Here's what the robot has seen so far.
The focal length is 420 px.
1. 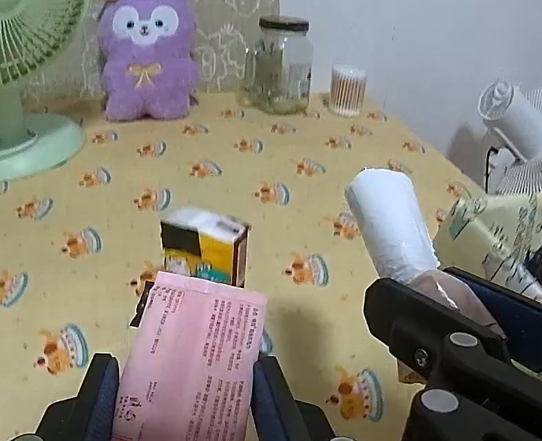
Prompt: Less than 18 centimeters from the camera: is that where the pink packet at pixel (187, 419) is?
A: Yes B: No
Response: A

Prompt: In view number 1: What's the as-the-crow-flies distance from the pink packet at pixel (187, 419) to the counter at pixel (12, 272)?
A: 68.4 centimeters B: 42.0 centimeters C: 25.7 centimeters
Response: C

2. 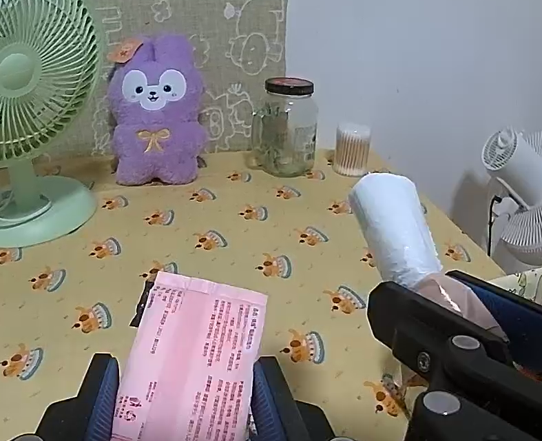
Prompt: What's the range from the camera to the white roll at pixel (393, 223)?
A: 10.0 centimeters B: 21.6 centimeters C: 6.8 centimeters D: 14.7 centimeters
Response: D

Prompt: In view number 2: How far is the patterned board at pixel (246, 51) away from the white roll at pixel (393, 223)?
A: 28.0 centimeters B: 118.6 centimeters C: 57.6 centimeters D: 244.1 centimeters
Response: C

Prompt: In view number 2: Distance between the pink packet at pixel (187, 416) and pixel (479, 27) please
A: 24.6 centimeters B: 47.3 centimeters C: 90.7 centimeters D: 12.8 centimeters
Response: C

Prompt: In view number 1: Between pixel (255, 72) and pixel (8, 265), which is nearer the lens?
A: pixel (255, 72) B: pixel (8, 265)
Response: B

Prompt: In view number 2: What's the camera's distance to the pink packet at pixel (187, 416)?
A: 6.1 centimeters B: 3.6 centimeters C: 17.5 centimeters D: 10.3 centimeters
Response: D

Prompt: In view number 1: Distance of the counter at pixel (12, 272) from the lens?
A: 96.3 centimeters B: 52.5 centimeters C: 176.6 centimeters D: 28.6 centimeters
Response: D

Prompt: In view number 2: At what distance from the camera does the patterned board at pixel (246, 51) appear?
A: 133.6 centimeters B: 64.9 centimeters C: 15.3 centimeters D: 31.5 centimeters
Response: B

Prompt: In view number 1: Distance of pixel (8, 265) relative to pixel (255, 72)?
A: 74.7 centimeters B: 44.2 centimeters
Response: B

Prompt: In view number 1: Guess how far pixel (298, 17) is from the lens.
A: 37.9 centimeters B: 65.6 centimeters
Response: B

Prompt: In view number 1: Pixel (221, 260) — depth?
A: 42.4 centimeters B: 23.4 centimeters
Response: B

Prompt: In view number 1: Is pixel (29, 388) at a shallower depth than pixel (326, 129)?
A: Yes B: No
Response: A

